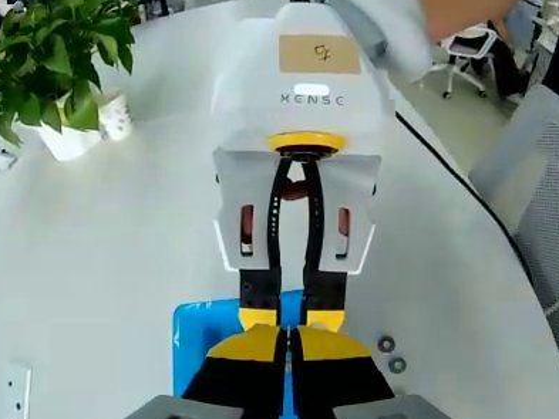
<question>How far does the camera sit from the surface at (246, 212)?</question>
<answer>About 15.5 cm</answer>
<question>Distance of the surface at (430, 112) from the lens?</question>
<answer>About 164.7 cm</answer>
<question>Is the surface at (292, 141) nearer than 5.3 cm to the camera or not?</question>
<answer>No</answer>
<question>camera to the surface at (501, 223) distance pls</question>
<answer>About 28.9 cm</answer>
